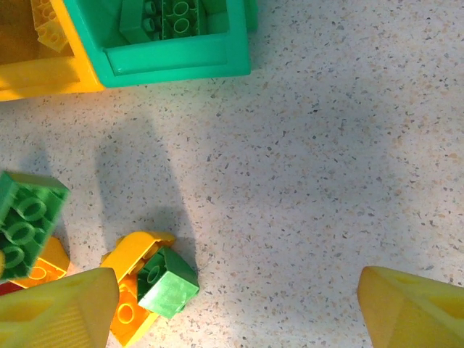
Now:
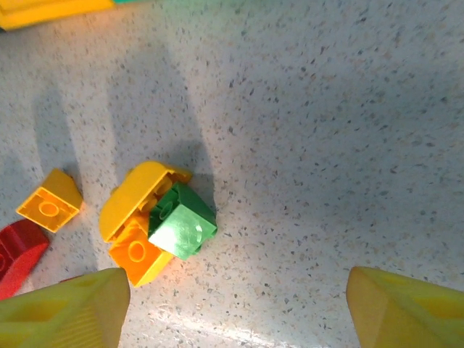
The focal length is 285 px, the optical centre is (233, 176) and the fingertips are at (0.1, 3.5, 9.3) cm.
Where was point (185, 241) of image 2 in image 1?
[172, 302]
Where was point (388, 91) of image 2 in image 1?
[337, 170]
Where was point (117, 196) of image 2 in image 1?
[109, 262]
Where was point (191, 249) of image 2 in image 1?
[177, 309]
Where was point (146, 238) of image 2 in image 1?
[136, 301]
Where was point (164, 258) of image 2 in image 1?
[152, 318]
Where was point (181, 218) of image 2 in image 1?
[168, 283]
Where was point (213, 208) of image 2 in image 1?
[194, 268]
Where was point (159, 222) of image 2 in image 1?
[148, 287]
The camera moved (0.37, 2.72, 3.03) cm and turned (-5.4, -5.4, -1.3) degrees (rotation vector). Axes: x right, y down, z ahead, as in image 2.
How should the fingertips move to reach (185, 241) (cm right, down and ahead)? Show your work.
Same point in image 1: (172, 302)
Lens distortion: small, but the parallax is too slight for a reliable depth
Depth by eye ≈ 17.0 cm
Right of the camera = (x - centre x) · depth / focal length = (185 - 233) · 17.0 / 285 = -2.9 cm
Down from the camera = (y - centre y) · depth / focal length = (241 - 176) · 17.0 / 285 = 3.9 cm
Offset = (right, down, depth) - fingertips = (-2.9, 3.9, 17.0) - (0.1, 3.5, 9.3) = (-3.0, 0.4, 7.7) cm
If I closed now, would that point be between the fingertips? no
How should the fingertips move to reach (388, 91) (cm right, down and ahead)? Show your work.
Same point in image 1: (337, 170)
Lens distortion: small
With the camera's turn undone = (337, 170) rotated by (5.4, 5.4, 1.3) degrees = (370, 145)
Disparity in y = 145 - 91 = 54 px
Pixels from centre = 145 - 176 = -31 px
Depth = (focal length · move down - pixels from centre · move ahead) / disparity = (285 · 2.72 - (-31) · 3.03) / 54 = (775.2 - (-93.93)) / 54 = 869.13 / 54 = 16.1 cm
Right of the camera ≈ 8.9 cm
Down from the camera ≈ -4.9 cm
Offset = (right, down, depth) - fingertips = (8.9, -4.9, 16.1) - (0.1, 3.5, 9.3) = (8.8, -8.4, 6.8) cm
If I closed now, would that point be between the fingertips? no
